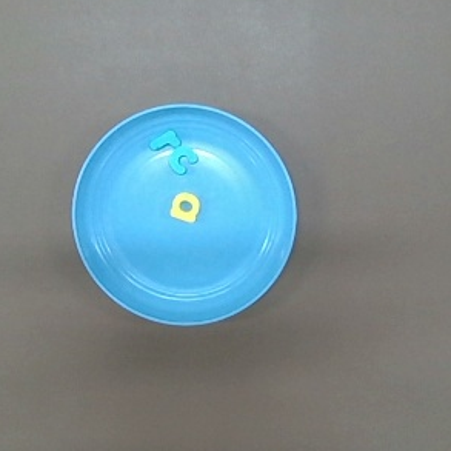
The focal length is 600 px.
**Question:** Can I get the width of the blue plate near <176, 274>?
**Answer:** About 0.199 meters.

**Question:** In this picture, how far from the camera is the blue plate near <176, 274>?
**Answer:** About 0.555 meters.

